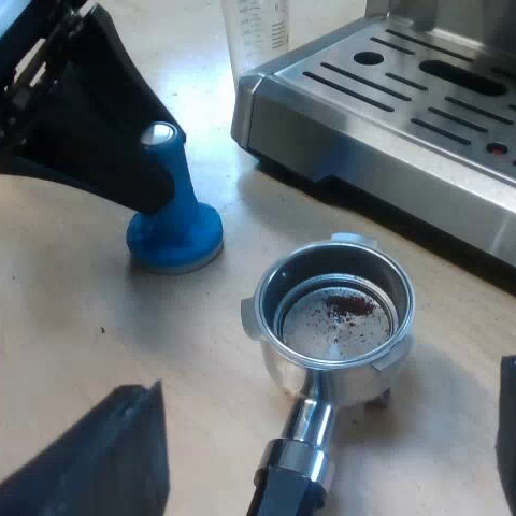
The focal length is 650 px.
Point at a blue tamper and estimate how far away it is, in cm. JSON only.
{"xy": [175, 241], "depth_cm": 34.5}
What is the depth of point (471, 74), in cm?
39.2
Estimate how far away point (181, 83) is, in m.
0.500
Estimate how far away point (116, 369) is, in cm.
30.2
